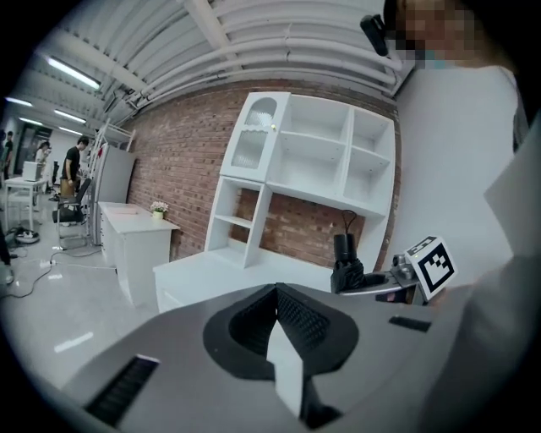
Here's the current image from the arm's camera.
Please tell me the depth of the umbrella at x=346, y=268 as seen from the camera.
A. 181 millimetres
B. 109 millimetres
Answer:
A. 181 millimetres
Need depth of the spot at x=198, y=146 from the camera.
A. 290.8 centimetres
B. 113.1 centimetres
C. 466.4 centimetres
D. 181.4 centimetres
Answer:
B. 113.1 centimetres
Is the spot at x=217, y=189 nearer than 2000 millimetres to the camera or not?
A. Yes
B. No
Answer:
A. Yes
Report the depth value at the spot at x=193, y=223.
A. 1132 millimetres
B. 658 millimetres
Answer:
A. 1132 millimetres
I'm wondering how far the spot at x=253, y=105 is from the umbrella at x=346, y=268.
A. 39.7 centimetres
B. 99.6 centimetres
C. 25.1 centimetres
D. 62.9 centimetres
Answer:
B. 99.6 centimetres
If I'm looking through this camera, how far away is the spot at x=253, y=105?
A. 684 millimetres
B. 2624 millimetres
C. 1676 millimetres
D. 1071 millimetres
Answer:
A. 684 millimetres
